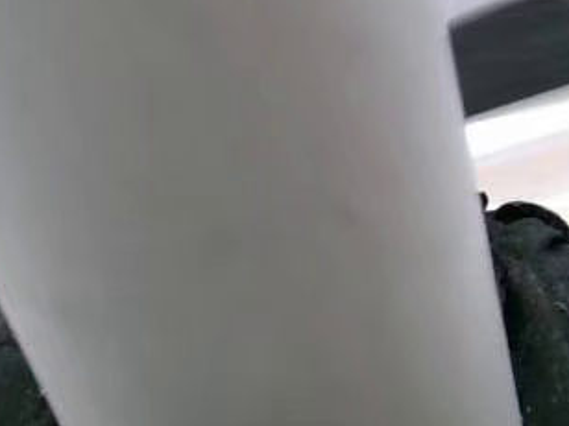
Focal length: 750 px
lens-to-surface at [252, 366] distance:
0.05 meters.
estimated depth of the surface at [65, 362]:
0.05 meters.
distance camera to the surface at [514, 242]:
0.08 meters.
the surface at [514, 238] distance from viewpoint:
0.08 meters.
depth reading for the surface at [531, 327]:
0.07 meters.
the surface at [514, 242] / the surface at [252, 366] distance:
0.04 meters.
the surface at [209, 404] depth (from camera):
0.05 meters.
